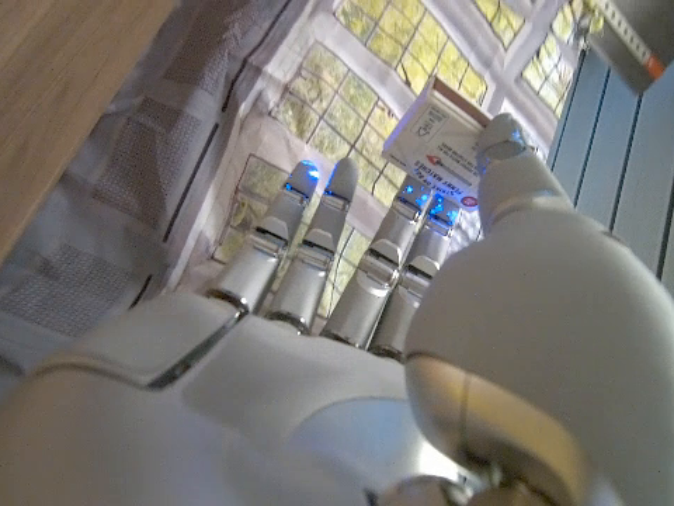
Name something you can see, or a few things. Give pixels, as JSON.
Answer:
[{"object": "small white printed cardboard matchbox", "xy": [444, 135]}]

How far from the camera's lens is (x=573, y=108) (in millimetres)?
1540

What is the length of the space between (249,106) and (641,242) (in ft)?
4.693

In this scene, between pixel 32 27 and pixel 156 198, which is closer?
pixel 32 27

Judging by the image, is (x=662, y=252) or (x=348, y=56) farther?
(x=662, y=252)

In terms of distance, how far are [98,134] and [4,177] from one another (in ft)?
0.451

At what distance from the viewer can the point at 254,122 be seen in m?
0.499

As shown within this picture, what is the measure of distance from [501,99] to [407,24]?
276mm

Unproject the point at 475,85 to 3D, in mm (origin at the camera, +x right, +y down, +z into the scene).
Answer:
(309, -344, 681)

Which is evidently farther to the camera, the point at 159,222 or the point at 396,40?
the point at 396,40

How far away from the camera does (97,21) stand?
410 millimetres

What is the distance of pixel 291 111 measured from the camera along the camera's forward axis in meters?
0.518

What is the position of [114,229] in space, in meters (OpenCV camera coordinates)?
(-0.327, -0.031, 0.493)

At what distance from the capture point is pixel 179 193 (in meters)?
0.491

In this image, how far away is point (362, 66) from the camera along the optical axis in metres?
0.568

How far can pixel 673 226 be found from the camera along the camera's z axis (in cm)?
100.6

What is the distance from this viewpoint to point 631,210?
1.179m

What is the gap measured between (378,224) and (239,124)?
0.270 meters
